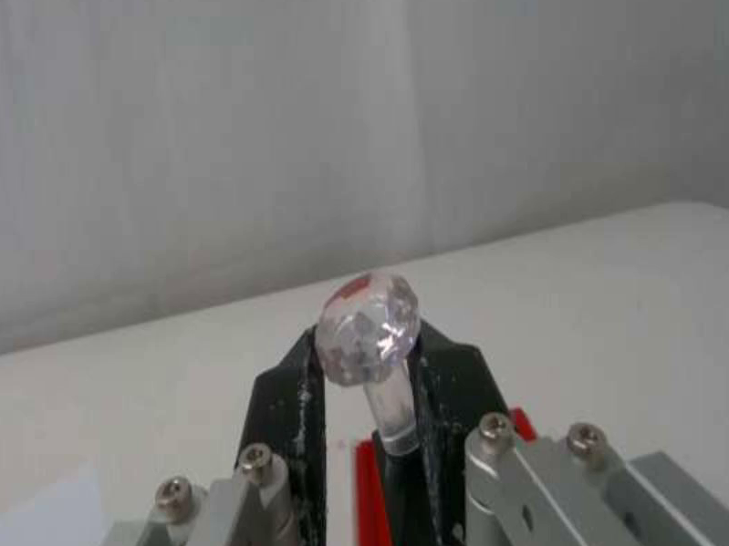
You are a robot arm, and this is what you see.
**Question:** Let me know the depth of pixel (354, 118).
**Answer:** Around 42.6 centimeters.

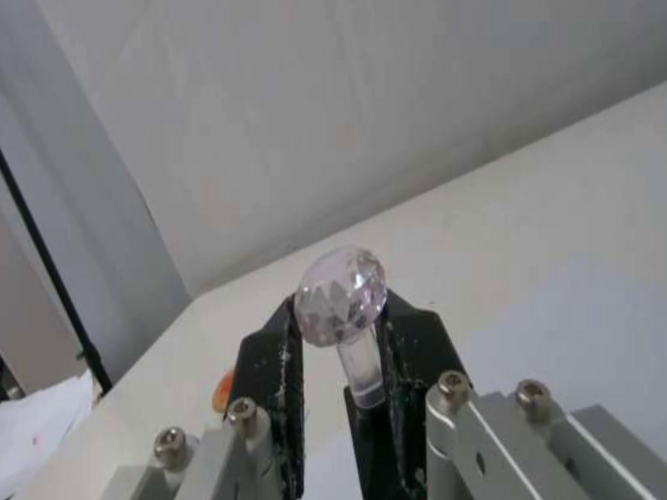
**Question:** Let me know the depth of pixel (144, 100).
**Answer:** Around 64.2 centimeters.

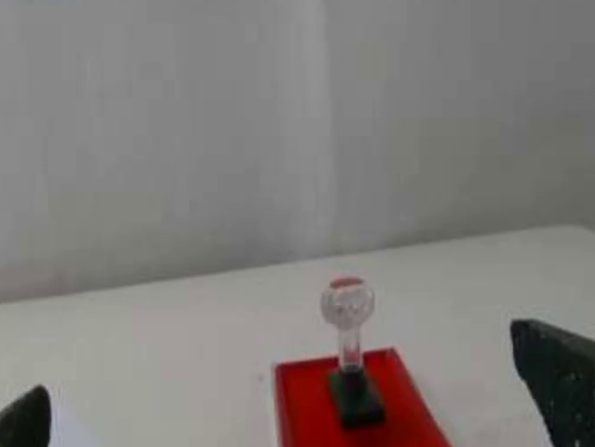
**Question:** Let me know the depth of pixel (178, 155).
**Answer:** Around 60.3 centimeters.

